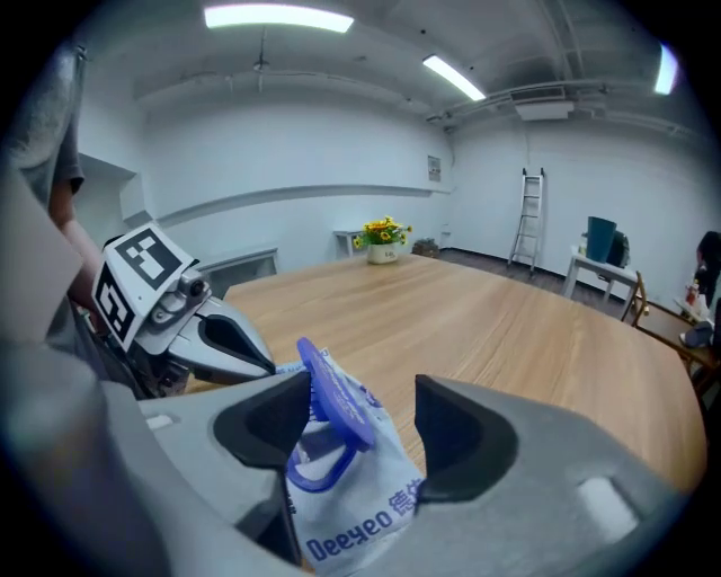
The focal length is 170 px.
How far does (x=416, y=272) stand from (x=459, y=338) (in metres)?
0.328

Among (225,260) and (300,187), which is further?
(300,187)

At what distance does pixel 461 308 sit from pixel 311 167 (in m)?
2.657

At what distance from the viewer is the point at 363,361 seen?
0.732ft

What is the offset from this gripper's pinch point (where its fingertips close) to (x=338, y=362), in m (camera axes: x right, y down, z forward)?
(-0.028, 0.048, 0.117)

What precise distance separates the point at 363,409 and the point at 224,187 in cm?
271.3

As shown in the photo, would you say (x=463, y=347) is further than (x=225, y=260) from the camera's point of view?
No

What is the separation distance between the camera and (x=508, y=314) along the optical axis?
10.91 inches

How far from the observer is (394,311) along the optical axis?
0.334 meters

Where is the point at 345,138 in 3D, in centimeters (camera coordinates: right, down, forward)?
(-27.8, -232.0, 208.5)

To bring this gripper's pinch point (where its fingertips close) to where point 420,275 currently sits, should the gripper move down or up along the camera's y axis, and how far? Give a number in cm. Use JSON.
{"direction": "up", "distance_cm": 9.6}

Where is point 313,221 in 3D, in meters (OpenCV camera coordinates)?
(-0.752, -1.030, 2.416)

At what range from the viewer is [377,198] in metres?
2.760

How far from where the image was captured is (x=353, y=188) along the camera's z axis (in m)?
2.503

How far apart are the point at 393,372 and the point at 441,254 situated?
401.4 centimetres

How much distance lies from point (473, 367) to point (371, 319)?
18.8 centimetres

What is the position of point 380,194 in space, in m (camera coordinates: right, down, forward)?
(0.295, -1.671, 2.749)

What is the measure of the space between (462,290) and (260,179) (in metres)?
2.592

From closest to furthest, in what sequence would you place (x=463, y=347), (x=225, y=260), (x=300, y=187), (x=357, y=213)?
1. (x=463, y=347)
2. (x=225, y=260)
3. (x=300, y=187)
4. (x=357, y=213)

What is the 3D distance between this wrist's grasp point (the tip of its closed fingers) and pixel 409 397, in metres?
0.108

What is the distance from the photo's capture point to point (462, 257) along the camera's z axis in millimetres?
3329

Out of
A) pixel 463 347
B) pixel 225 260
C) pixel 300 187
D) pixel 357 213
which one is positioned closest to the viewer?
pixel 463 347

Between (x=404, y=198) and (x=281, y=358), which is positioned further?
(x=404, y=198)

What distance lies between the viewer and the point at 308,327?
30.7cm

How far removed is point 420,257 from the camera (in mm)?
709

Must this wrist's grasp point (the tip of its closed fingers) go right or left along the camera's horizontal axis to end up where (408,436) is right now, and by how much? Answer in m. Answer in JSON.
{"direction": "right", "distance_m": 0.049}

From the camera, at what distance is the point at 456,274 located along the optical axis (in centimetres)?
49.8
